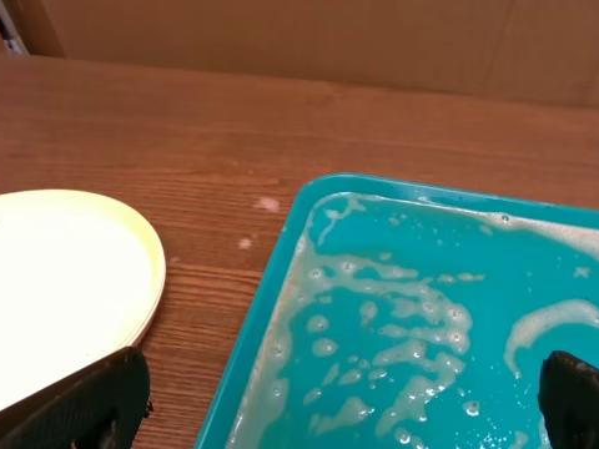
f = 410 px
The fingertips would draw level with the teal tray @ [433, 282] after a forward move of 18.3 centimetres.
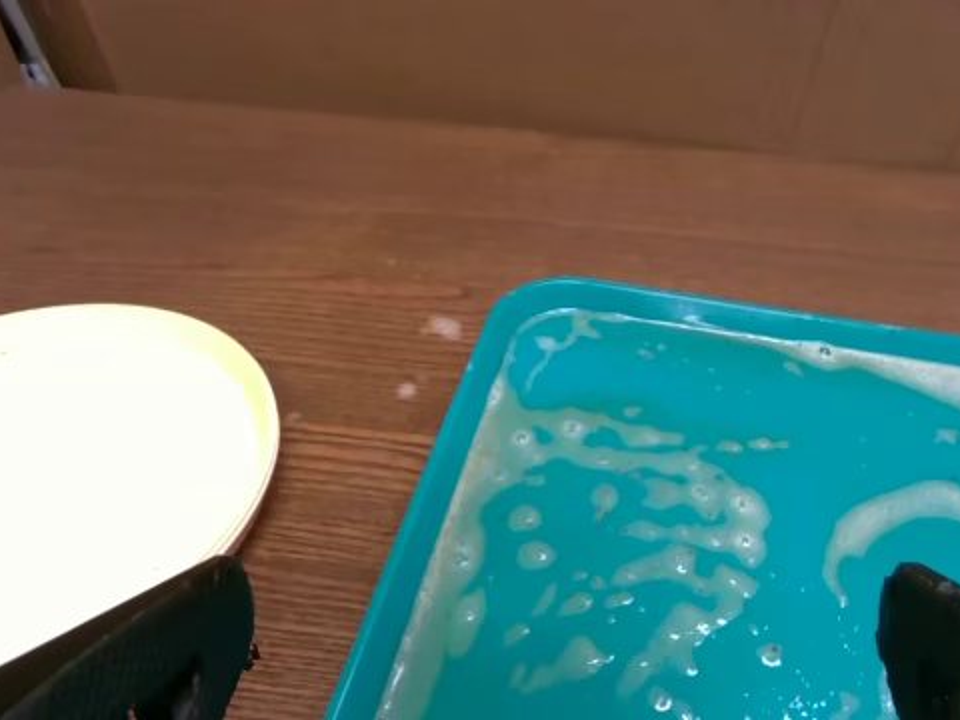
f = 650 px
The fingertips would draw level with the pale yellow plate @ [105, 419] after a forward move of 17.9 centimetres.
